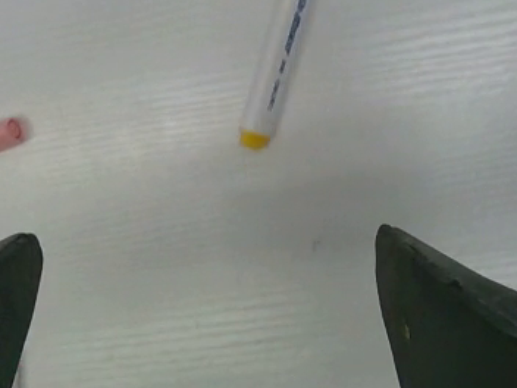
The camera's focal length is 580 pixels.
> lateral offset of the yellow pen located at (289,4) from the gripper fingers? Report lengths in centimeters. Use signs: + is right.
3.1
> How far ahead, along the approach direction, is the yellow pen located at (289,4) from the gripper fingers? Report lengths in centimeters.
11.4
